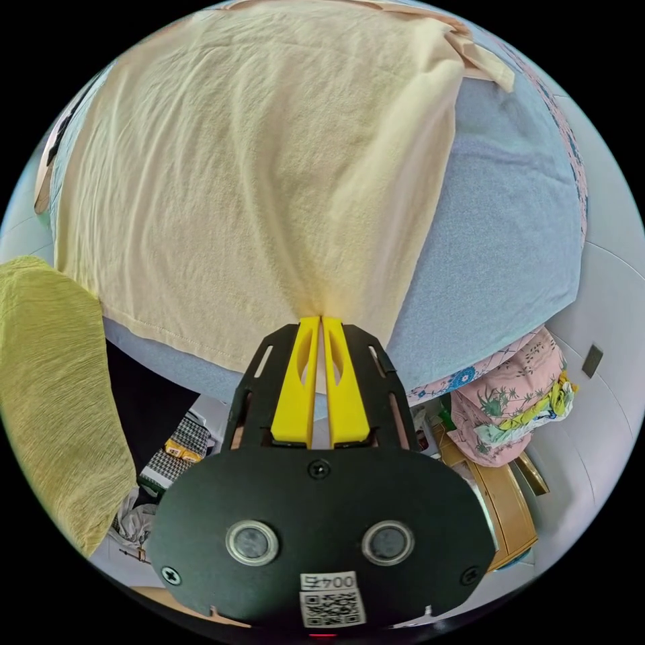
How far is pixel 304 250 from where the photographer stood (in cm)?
16.3

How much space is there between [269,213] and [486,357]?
401 mm

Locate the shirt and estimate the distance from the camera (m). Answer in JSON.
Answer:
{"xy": [236, 168], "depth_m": 0.121}

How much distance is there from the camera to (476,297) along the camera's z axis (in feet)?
0.664

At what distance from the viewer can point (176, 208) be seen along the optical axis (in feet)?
0.432

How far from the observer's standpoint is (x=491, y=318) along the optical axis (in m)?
0.221

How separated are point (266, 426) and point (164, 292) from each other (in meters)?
0.218

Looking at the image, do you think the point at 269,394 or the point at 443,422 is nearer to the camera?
the point at 269,394

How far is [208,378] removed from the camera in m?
0.243

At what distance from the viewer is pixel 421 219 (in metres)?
0.150

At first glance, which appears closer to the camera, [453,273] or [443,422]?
[453,273]

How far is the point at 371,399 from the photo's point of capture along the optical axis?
0.235ft

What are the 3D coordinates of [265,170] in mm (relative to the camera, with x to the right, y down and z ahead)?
(-50, -137, 124)

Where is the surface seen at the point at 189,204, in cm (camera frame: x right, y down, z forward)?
(-13.1, -12.1, 13.2)

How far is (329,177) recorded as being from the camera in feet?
0.432

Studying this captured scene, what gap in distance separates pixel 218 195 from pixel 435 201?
0.678 ft

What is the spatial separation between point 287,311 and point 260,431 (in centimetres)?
14.2

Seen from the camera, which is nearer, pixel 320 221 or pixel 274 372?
pixel 274 372
